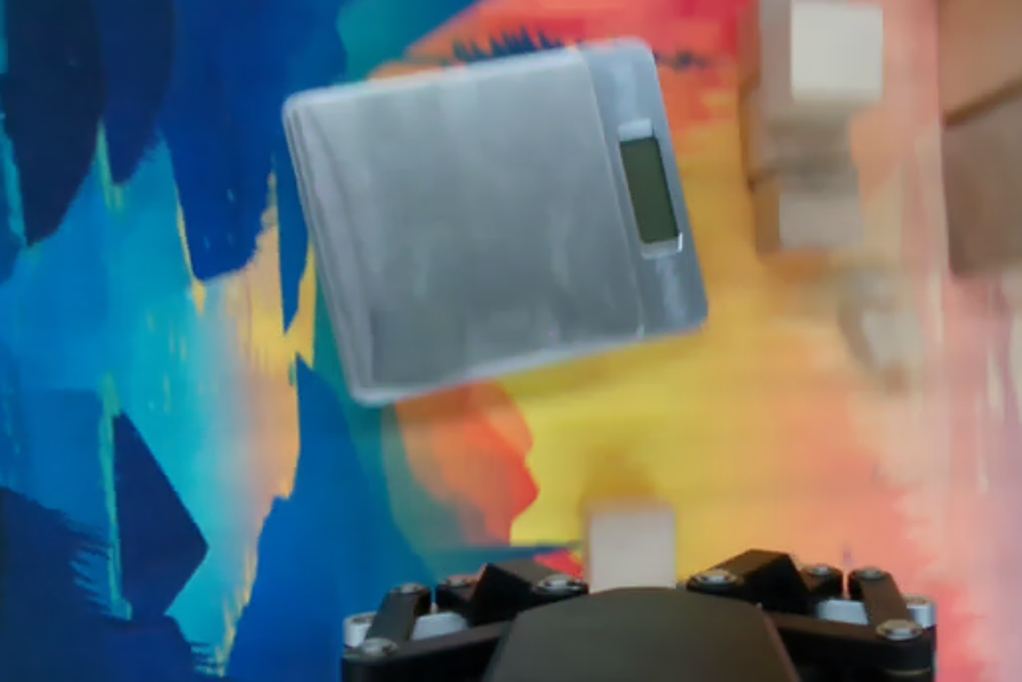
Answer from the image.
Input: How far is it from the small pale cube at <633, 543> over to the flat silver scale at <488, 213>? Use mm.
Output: 121 mm
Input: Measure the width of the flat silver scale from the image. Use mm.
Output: 126 mm
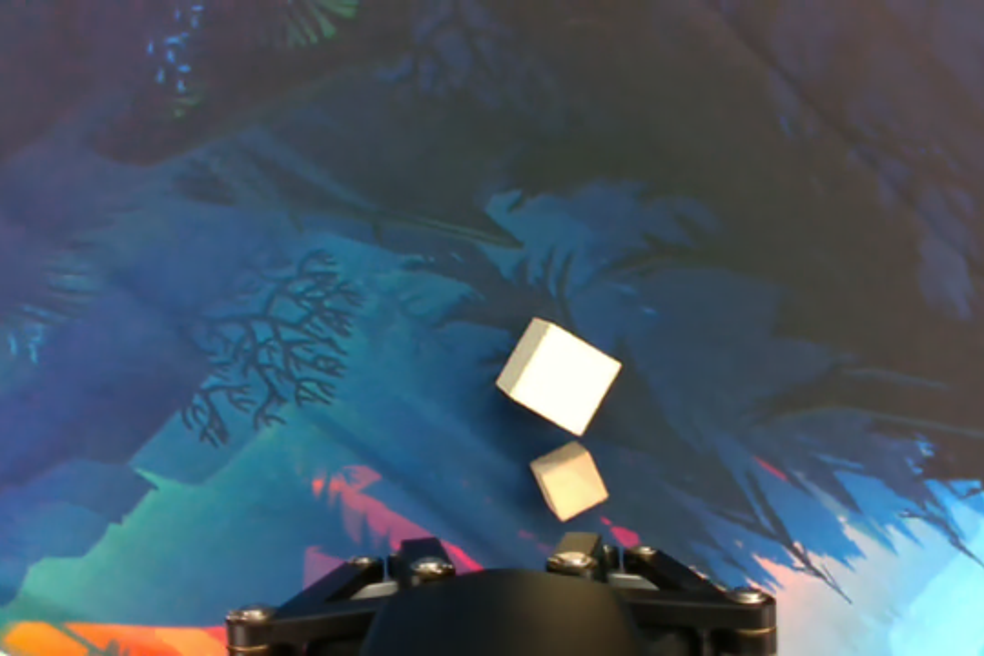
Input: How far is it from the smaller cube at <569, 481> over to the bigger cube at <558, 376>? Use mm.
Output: 43 mm
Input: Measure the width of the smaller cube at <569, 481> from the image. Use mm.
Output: 23 mm
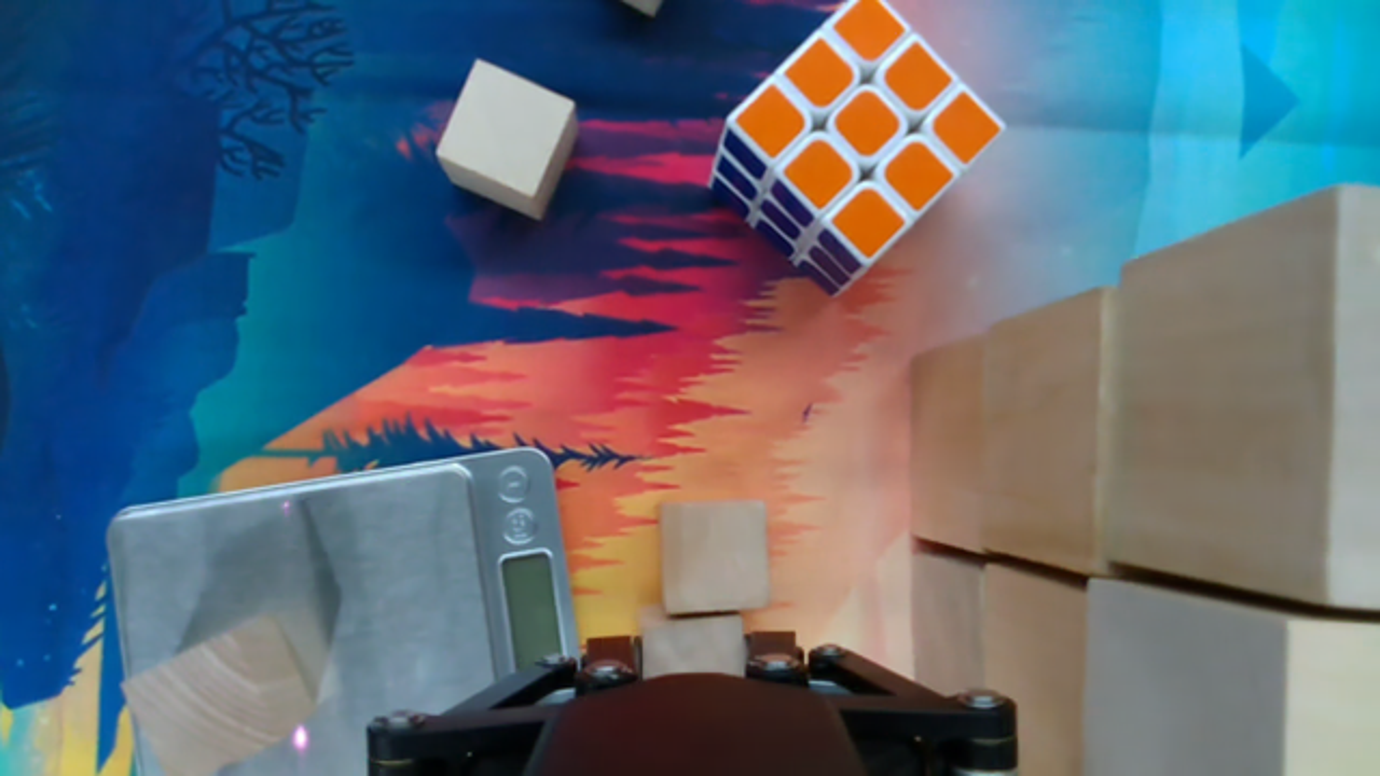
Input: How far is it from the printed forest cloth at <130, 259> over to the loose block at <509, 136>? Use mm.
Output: 123 mm
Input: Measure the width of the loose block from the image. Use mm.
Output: 34 mm
